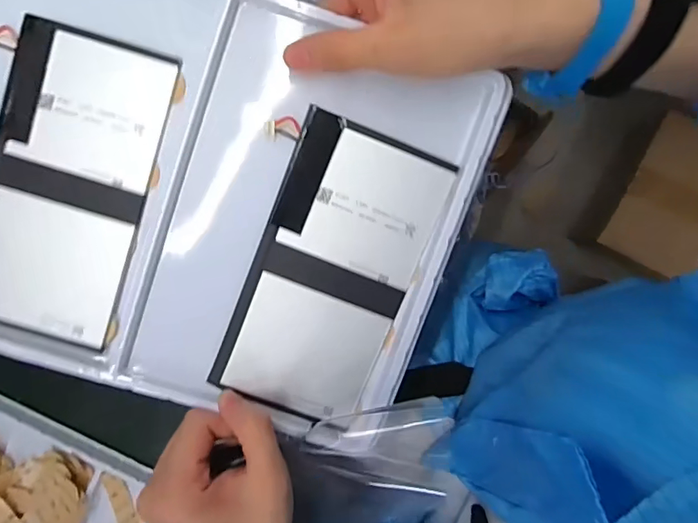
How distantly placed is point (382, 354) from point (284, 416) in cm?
7.1

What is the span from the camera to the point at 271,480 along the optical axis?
0.271 m

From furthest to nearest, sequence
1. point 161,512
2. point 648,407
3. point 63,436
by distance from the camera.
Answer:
point 63,436
point 161,512
point 648,407

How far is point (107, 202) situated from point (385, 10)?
18.2 cm

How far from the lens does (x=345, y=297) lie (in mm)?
299

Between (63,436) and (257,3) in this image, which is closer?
(257,3)

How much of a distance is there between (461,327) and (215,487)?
0.291 metres

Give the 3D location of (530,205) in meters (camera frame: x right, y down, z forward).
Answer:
(0.391, -0.120, 1.096)

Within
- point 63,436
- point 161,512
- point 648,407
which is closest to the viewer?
point 648,407

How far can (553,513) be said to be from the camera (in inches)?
9.20

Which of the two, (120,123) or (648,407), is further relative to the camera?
(120,123)

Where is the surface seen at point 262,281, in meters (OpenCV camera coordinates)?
(-0.051, 0.012, 0.290)

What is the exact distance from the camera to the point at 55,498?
1.470ft

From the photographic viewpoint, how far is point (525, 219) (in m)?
1.102

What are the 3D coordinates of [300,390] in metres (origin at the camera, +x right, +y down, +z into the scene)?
(-0.030, 0.079, 0.305)

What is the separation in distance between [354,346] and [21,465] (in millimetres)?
361

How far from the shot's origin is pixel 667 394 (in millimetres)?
223

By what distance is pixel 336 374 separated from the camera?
0.306 metres

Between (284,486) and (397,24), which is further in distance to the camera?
(284,486)

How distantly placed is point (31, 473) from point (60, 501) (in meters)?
0.037

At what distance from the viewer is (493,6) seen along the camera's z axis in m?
0.231

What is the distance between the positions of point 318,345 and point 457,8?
19.4cm

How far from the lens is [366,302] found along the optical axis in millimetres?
300
